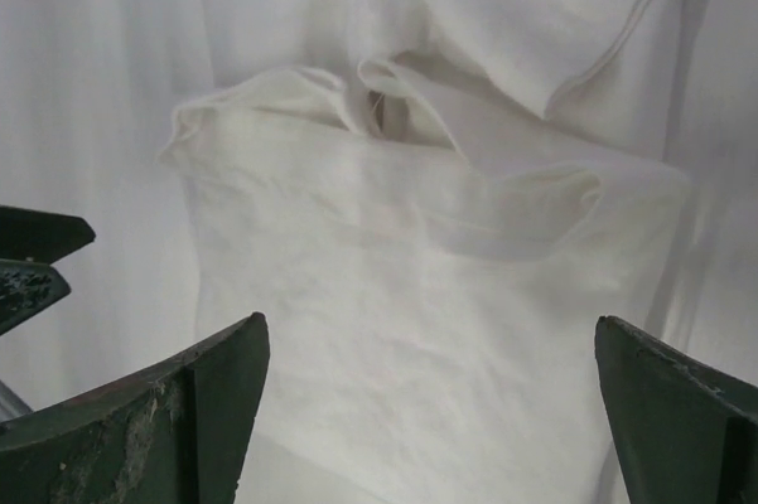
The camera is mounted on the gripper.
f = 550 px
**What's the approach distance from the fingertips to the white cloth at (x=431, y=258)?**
about 5.1 cm

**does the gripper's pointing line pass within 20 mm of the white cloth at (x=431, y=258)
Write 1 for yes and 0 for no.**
0

